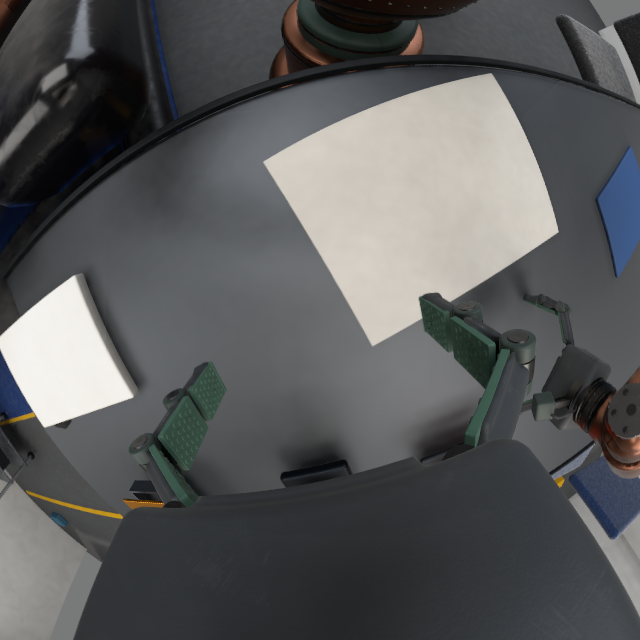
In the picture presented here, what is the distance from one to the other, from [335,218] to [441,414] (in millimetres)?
363

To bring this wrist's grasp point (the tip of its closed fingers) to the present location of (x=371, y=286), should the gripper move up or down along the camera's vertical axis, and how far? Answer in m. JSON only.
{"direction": "up", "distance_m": 0.060}

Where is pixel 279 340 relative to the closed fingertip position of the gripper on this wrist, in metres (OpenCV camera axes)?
(-0.053, 0.011, 0.196)

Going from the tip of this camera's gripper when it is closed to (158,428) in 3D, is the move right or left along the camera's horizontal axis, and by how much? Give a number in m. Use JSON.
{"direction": "left", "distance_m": 0.077}

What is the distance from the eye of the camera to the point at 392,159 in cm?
28.7

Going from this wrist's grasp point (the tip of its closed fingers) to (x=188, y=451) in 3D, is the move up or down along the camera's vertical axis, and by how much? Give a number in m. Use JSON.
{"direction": "down", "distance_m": 0.048}

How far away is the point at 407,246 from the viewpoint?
325 mm

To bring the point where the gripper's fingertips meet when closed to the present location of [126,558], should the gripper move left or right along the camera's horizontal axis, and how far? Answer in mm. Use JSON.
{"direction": "left", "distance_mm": 37}

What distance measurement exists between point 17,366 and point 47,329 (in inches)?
6.43

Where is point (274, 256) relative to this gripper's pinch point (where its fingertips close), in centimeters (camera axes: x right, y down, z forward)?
(-5.4, -9.5, 15.8)

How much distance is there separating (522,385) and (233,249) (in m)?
0.324

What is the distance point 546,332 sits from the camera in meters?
0.381

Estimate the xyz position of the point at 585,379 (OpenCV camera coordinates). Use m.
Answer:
(0.299, 0.067, 0.198)

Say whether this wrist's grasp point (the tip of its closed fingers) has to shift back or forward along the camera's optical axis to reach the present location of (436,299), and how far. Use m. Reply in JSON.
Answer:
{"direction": "back", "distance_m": 0.024}

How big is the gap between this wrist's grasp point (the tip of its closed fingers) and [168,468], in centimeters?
11.1

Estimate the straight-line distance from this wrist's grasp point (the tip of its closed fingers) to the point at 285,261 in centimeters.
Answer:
18.8

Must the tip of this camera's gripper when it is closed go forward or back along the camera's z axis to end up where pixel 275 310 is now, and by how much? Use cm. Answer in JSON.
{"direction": "forward", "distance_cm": 18.1}

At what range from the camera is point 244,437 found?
0.424m

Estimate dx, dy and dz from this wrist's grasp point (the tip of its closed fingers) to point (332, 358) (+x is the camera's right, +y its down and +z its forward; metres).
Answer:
(0.019, 0.037, 0.208)

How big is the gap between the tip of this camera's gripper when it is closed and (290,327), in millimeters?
194
